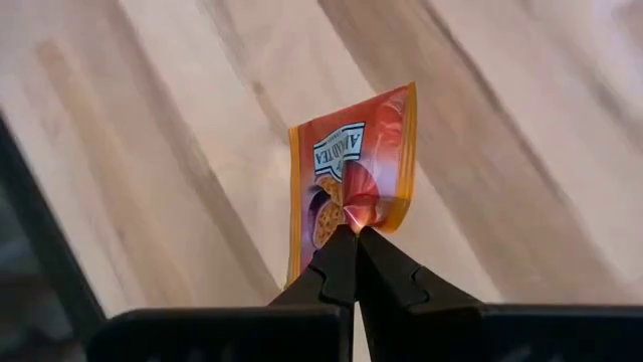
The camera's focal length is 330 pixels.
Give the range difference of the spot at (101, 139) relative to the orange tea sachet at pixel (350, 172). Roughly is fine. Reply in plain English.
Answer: Depth-wise, the spot at (101, 139) exceeds the orange tea sachet at pixel (350, 172) by 3 inches.
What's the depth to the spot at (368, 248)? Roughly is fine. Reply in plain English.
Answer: The depth of the spot at (368, 248) is 3 inches.
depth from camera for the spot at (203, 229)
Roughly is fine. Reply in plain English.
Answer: Measured from the camera, the spot at (203, 229) is 6 inches away.
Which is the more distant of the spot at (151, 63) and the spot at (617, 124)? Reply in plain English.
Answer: Between the spot at (617, 124) and the spot at (151, 63), the one that lies farther from the camera is the spot at (151, 63).
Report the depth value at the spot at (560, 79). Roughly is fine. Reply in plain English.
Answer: The distance from the camera to the spot at (560, 79) is 5 inches.
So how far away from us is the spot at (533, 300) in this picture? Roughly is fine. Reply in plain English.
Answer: From the viewpoint of this photo, the spot at (533, 300) is 5 inches away.
